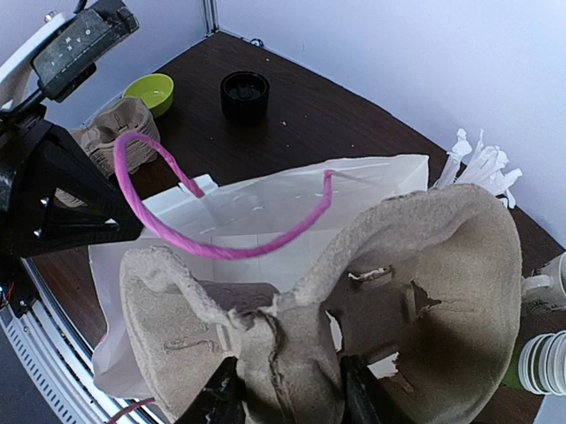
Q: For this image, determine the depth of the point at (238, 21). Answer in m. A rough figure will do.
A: 0.68 metres
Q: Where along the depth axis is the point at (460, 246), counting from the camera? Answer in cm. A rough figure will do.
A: 11 centimetres
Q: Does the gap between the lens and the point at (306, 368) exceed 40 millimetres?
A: yes
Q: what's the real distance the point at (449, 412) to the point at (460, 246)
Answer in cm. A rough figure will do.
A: 7 centimetres
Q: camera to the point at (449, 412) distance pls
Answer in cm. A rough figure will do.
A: 10 centimetres
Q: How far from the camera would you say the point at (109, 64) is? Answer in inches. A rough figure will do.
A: 22 inches
